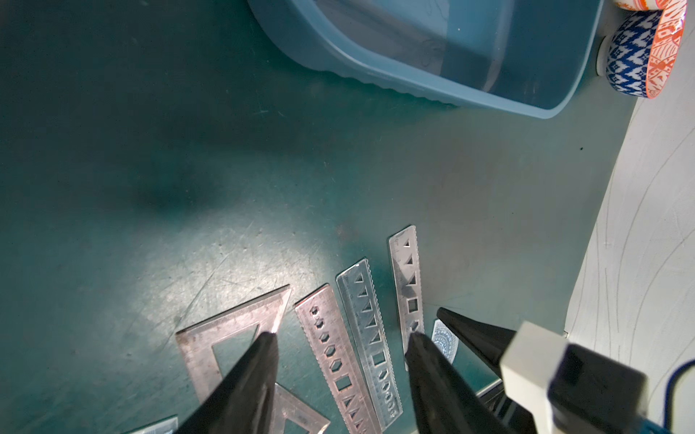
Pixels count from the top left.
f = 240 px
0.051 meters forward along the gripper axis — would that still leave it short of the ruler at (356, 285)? yep
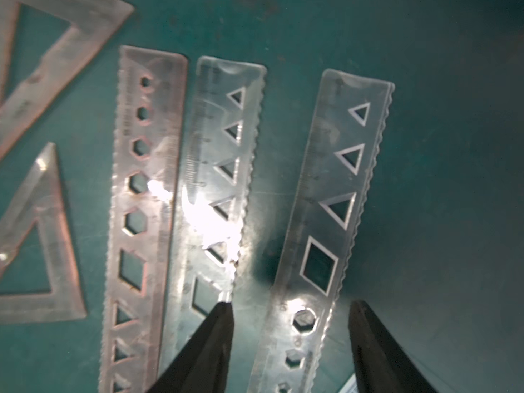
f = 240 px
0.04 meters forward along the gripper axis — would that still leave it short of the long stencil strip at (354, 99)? yep
